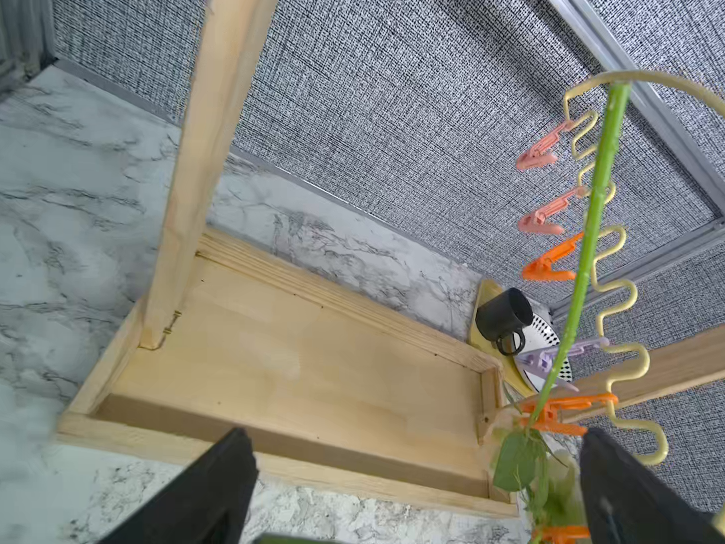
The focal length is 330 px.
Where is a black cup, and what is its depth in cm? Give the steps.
Position in the image: (504, 315)
Endpoints: (485, 338), (531, 309)
Size in the image = sqrt((531 - 485)^2 + (338 - 309)^2) = 54 px
Actual size: about 11.2 cm
Depth = focal length * actual size / size in the image = 330 * 11.2 / 54 = 68.4 cm
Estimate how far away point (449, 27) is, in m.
0.48
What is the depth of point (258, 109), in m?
0.56
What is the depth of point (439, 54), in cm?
50.6
